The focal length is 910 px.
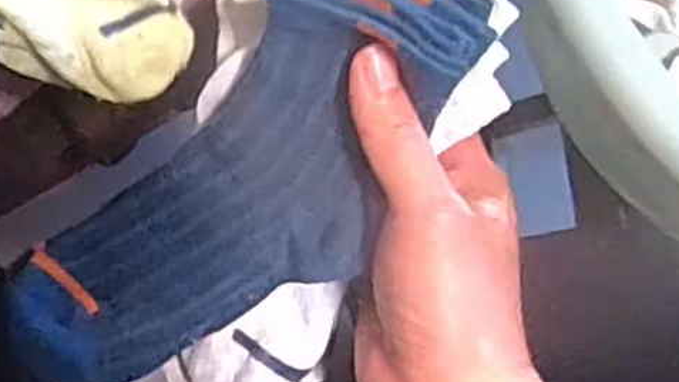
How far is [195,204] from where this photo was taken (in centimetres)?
33.6

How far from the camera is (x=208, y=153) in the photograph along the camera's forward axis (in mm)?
335

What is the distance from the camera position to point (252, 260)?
13.33 inches

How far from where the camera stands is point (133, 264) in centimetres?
33.9

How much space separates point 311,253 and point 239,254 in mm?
26

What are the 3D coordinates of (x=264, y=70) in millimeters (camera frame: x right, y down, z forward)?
(-27, -43, 323)

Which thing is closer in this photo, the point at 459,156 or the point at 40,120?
the point at 459,156

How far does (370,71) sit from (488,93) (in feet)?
0.179

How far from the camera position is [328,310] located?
1.232ft

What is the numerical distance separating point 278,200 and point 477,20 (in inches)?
3.78

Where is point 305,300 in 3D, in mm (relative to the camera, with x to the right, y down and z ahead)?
(-14, 45, 377)

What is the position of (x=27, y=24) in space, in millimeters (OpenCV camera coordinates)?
(-108, -58, 308)

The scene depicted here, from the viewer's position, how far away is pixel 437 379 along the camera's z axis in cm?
31.1

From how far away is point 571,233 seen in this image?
58.6 centimetres

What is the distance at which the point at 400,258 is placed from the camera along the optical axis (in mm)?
309

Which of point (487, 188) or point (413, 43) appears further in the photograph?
point (487, 188)

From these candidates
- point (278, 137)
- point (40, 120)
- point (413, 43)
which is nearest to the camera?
point (413, 43)

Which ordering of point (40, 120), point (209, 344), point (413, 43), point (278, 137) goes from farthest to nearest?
point (40, 120), point (209, 344), point (278, 137), point (413, 43)

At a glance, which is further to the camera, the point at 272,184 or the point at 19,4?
the point at 272,184

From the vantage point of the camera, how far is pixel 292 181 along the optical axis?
33.6 centimetres

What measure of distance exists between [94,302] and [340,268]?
0.304 ft

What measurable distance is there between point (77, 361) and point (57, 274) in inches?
1.33

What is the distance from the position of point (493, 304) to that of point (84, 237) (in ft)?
0.497
